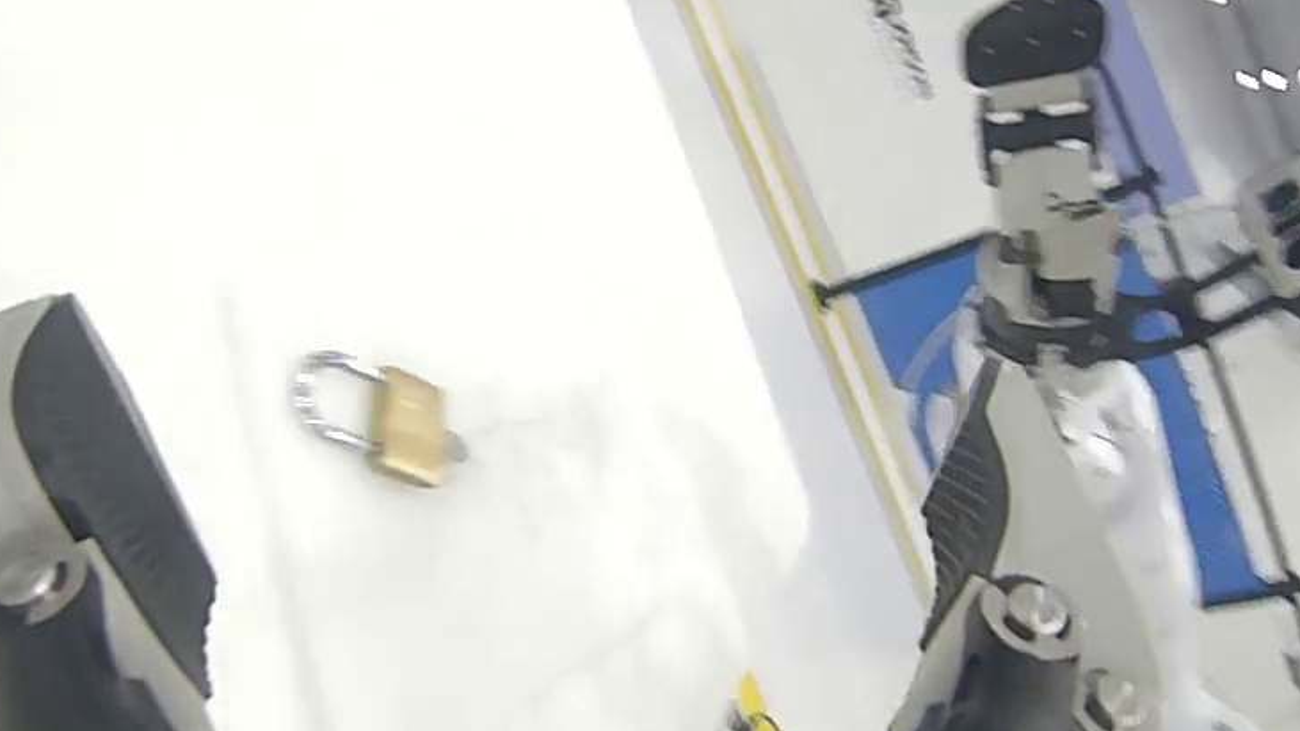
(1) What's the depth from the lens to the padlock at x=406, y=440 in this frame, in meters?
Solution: Approximately 0.365 m.
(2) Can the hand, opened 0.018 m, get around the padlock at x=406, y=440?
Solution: no
